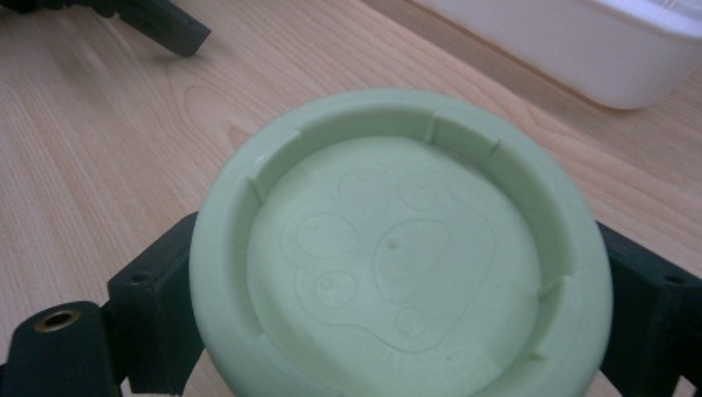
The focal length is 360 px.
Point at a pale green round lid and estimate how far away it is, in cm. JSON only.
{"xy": [401, 267], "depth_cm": 7.0}
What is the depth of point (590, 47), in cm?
16.9
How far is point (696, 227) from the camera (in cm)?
15.4
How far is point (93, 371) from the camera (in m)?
0.049
